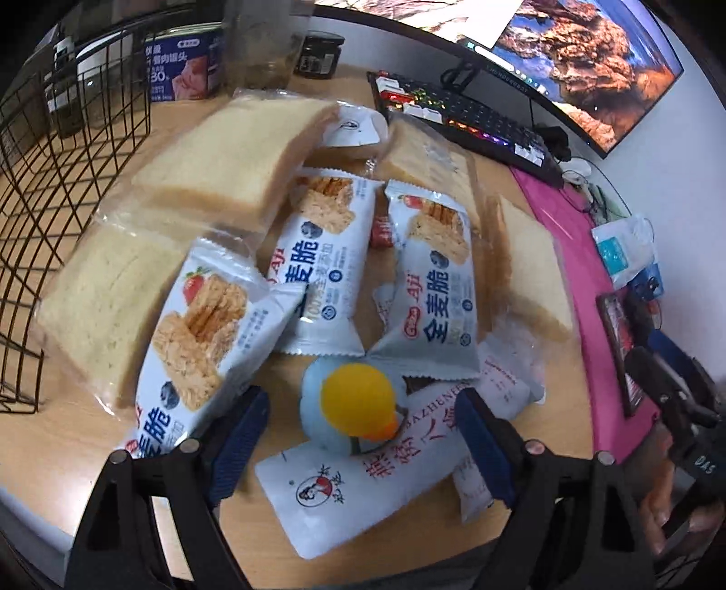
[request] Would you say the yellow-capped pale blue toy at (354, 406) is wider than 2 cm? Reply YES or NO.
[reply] YES
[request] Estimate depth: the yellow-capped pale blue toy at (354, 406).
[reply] 96 mm
